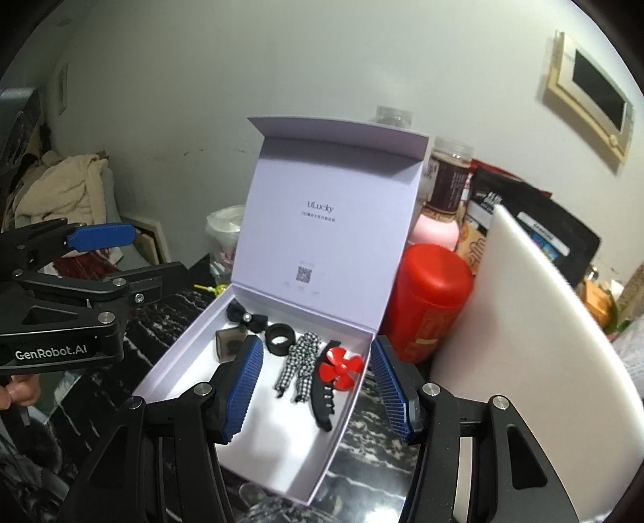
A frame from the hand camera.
Prompt: Tell me if the surface at (126, 137) is beyond 30 centimeters from the camera. True or false?
Response: True

Prompt: Farther one, the surface at (288, 163) or the surface at (335, 114)?
Response: The surface at (335, 114)

Prompt: Find the depth of the surface at (371, 260). No need to be exact.
Response: 29 centimeters

Prompt: Depth of the surface at (445, 143) from the viewer? No need to be exact.
Response: 26 centimeters

Prompt: I want to know how far the surface at (449, 345) is from the camera. No need to be exact.
Response: 28 centimeters

Prompt: What depth does the camera see the surface at (408, 283) at? No need to be exact.
Response: 27 centimeters

